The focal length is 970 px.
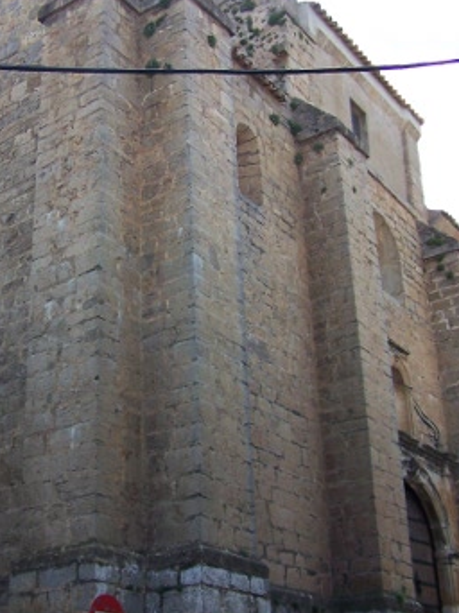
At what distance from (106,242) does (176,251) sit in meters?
0.78

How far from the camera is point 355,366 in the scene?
1310 cm

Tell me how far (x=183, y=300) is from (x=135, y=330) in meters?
0.63

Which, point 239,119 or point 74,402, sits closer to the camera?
point 74,402

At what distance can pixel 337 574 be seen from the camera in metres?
12.2

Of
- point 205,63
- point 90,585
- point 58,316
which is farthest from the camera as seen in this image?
point 205,63

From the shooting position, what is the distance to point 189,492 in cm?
936

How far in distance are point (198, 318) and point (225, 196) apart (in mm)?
2034

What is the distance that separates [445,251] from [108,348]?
985 cm

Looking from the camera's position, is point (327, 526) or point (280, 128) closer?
point (327, 526)

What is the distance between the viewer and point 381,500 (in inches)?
488

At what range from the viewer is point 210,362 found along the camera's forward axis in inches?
398

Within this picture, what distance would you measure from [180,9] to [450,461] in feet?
28.8

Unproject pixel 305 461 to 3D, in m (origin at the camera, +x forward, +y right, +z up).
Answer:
(12.45, 0.96, -1.98)

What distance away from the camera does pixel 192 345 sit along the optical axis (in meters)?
9.98

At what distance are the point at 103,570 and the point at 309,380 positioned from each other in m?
5.13

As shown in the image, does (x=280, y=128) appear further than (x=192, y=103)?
Yes

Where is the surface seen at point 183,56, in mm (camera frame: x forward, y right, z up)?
(11810, -561, 3037)

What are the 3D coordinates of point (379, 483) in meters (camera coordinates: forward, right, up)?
(12.49, 1.89, -2.24)

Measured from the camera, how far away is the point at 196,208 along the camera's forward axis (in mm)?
10765

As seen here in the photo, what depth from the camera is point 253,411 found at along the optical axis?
11692 millimetres

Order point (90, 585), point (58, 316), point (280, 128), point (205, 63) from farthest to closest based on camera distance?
point (280, 128), point (205, 63), point (58, 316), point (90, 585)

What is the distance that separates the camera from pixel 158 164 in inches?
444
